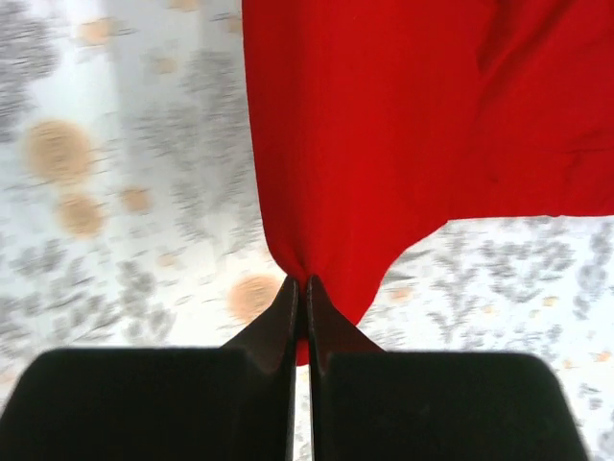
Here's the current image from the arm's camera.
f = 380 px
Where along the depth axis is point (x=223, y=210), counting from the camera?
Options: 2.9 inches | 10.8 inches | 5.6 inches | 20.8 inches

10.8 inches

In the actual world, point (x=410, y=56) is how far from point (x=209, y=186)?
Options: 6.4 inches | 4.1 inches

6.4 inches

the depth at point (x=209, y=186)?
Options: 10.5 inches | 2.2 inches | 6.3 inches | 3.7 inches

10.5 inches

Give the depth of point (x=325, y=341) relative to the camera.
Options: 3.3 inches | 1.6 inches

3.3 inches

